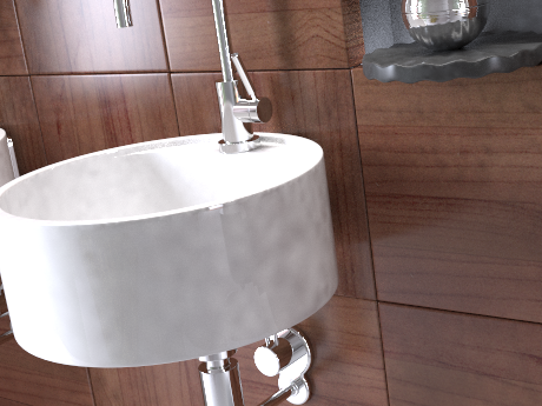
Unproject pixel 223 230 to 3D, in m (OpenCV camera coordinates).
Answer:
(-0.05, 0.03, 1.12)

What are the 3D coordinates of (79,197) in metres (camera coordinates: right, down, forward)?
(-0.26, -0.01, 1.45)

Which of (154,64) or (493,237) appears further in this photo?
(154,64)

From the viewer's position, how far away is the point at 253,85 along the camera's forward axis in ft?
4.69

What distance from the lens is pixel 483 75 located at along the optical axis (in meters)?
1.13

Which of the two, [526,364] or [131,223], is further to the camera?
[526,364]

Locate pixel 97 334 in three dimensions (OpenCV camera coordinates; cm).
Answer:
(-19, 14, 114)

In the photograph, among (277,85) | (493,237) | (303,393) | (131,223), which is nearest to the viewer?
(131,223)

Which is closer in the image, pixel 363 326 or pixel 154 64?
pixel 363 326

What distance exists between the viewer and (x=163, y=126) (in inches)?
61.5

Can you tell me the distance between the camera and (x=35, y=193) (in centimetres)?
139

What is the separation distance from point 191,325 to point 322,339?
398mm

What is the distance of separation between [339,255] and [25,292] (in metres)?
0.44

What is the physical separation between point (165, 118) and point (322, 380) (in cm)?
45

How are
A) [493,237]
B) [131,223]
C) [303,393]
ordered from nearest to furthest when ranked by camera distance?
[131,223] → [493,237] → [303,393]

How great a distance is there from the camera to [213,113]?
149 cm

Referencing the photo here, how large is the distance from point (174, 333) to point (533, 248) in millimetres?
439

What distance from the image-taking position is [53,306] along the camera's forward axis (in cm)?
116

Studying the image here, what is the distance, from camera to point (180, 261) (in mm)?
1112

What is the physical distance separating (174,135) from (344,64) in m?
0.33

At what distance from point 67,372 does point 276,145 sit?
2.39 feet

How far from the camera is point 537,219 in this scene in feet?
4.02

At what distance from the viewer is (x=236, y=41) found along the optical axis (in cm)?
143
